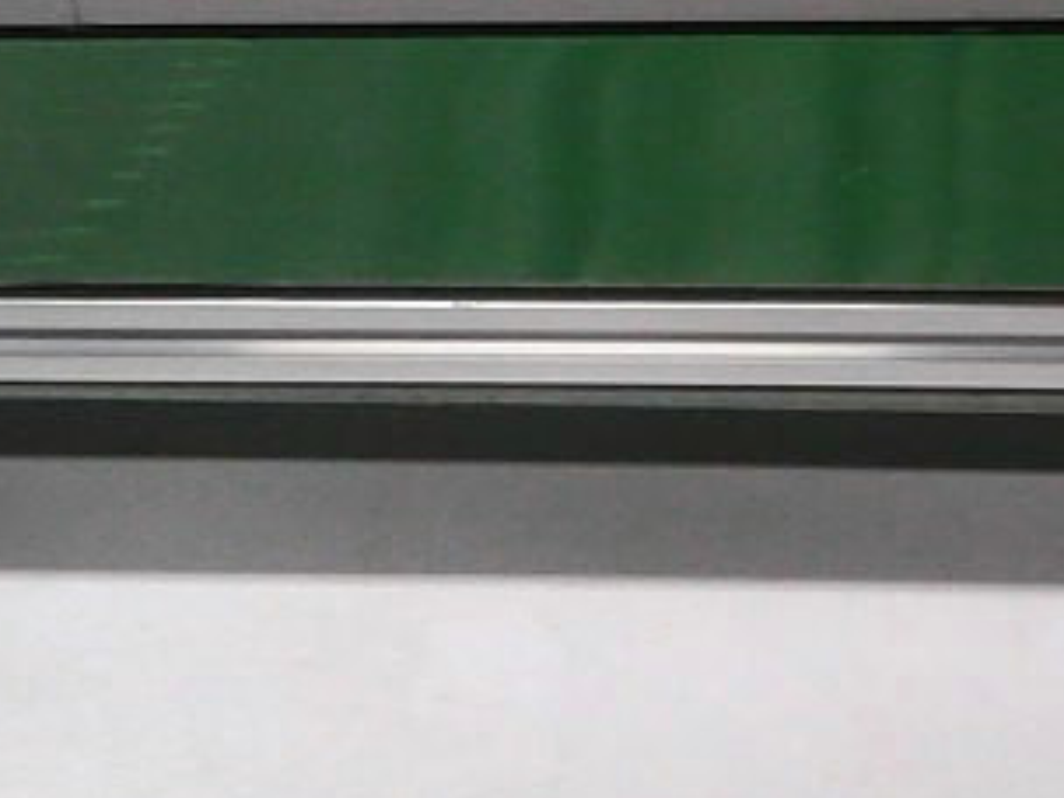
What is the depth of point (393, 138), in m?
0.429
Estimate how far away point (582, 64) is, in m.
0.476
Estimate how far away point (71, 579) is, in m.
0.380
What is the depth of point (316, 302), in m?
0.362
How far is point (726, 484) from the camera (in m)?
0.411
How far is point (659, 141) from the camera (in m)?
0.431
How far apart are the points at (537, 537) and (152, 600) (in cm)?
8.4
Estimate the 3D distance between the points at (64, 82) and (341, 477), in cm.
14.0
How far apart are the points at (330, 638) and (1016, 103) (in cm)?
21.3
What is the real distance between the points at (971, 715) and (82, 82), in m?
0.289
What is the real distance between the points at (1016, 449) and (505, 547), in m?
0.126
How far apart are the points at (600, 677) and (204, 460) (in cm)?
12.9
